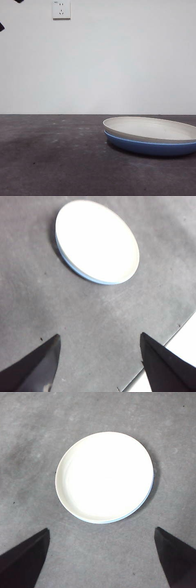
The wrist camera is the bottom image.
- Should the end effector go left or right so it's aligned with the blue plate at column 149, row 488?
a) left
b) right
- b
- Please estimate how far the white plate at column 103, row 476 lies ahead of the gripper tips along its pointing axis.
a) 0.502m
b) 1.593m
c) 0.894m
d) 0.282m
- d
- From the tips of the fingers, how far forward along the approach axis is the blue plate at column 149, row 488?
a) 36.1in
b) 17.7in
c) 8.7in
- c
